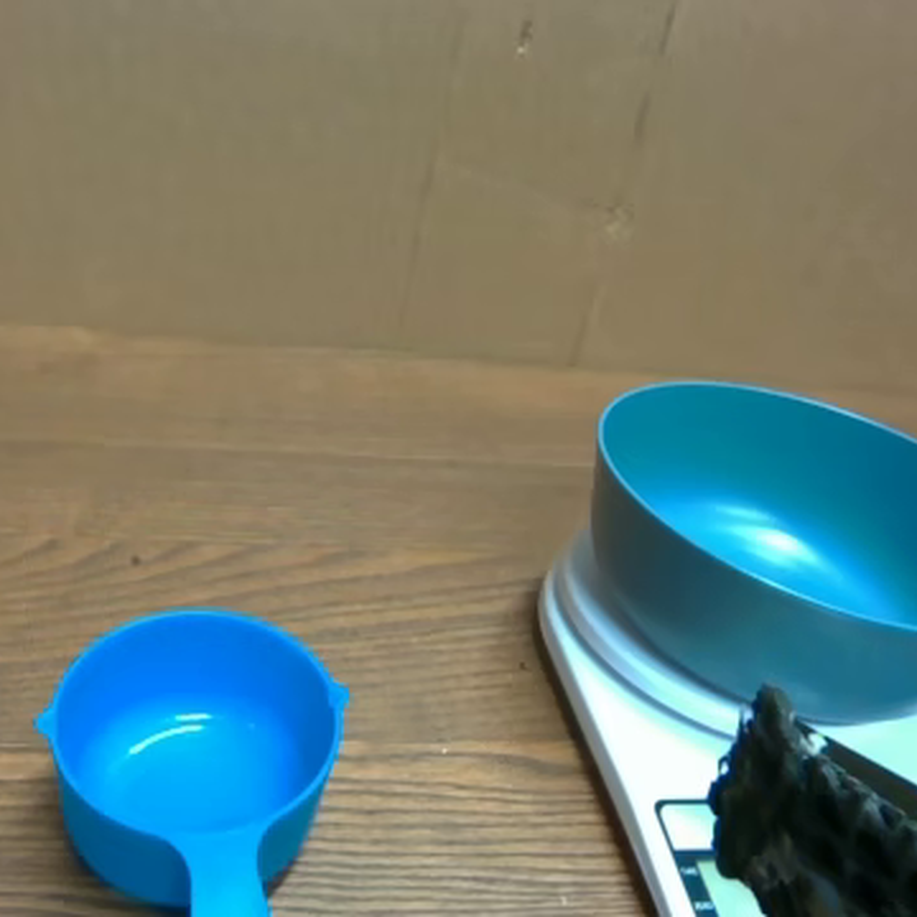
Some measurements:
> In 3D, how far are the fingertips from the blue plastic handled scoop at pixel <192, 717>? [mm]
209 millimetres
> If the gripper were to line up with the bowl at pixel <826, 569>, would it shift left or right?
right
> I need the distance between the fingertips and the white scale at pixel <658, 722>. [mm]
246 millimetres
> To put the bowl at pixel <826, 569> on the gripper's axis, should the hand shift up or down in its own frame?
down
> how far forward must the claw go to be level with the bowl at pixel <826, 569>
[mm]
243 millimetres
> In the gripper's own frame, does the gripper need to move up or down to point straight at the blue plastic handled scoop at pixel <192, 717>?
down
